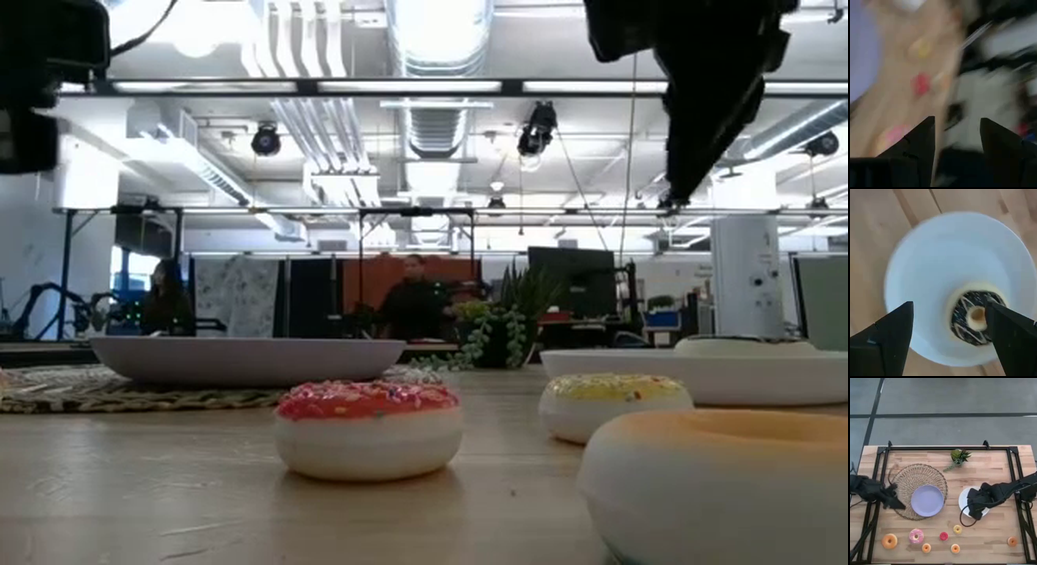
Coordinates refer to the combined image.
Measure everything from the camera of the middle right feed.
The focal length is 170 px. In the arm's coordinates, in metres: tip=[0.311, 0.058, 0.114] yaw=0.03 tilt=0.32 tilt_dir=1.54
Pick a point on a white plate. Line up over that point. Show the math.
White plate: pixel (927, 267)
Spot straight below the gripper: (943, 291)
Error right in the image ≈ -0.021 m
Error up in the image ≈ 0.034 m
Image right, in the arm's axes = (cos(yaw), sin(yaw)) = (cos(0.03), sin(0.03)) = (1.000, 0.030)
Image up, in the arm's axes = (-sin(yaw), cos(yaw)) = (-0.030, 1.000)
Move = error right · image right + error up · image up = -0.021 · (1.000, 0.030) + 0.034 · (-0.030, 1.000) = (-0.022, 0.033) m
New position = tip + move = (0.311, 0.058) + (-0.022, 0.033) = (0.289, 0.091) m
Distance to move = √((-0.022)² + 0.033²) = 0.040 m
Lined up already (within 0.02 m)? 0.040 ≥ 0.02, so no
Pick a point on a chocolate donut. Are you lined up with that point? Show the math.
Chocolate donut: pixel (975, 318)
Spot straight below the gripper: (943, 291)
Error right in the image ≈ 0.039 m
Error up in the image ≈ -0.029 m
Image right, in the arm's axes = (cos(yaw), sin(yaw)) = (cos(0.03), sin(0.03)) = (1.000, 0.030)
Image up, in the arm's axes = (-sin(yaw), cos(yaw)) = (-0.030, 1.000)
Move = error right · image right + error up · image up = 0.039 · (1.000, 0.030) + (-0.029) · (-0.030, 1.000) = (0.040, -0.028) m
New position = tip + move = (0.311, 0.058) + (0.040, -0.028) = (0.351, 0.030) m
Distance to move = √(0.040² + (-0.028)²) = 0.049 m
Lined up (within 0.02 m)? 0.049 ≥ 0.02, so no
